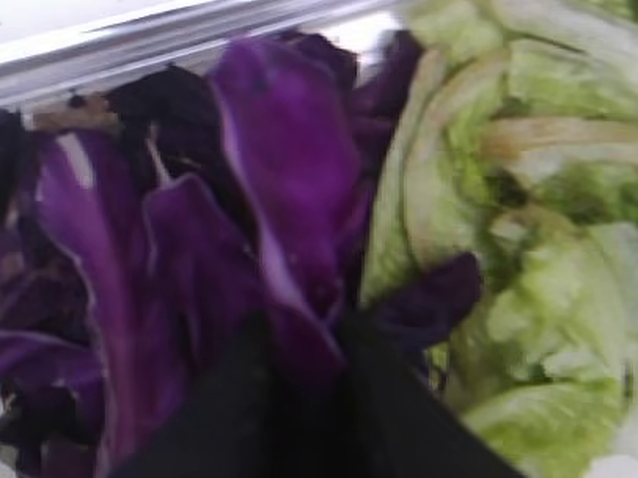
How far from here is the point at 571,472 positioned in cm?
18.3

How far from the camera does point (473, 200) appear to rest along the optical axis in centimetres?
17.0

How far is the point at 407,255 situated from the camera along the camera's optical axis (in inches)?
6.83

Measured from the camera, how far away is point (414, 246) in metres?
0.17

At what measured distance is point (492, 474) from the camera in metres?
0.07

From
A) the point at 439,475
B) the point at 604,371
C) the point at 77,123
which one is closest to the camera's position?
the point at 439,475

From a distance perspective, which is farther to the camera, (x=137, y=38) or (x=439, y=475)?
(x=137, y=38)

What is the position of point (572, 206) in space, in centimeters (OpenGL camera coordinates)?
(5.6, 0.7, -17.2)

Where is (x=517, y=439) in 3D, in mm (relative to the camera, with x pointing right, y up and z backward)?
(46, -46, -183)

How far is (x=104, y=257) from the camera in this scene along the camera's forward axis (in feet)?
0.51

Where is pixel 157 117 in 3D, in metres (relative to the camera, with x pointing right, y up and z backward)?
(-0.033, 0.025, -0.158)

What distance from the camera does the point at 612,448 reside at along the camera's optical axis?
0.18 metres

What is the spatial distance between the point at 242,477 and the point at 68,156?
0.10 metres

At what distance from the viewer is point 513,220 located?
164mm

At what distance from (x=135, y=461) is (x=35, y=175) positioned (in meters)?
0.09

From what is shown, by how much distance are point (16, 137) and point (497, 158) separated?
0.10 meters

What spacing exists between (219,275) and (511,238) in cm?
6.3

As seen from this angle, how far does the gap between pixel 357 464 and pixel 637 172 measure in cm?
10.7

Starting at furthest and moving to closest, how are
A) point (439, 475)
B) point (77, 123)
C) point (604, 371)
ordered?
point (604, 371) → point (77, 123) → point (439, 475)

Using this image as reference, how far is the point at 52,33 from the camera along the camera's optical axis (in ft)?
0.54

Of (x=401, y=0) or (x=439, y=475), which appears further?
(x=401, y=0)

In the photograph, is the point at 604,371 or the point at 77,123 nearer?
the point at 77,123

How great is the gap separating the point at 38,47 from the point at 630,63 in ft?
0.42
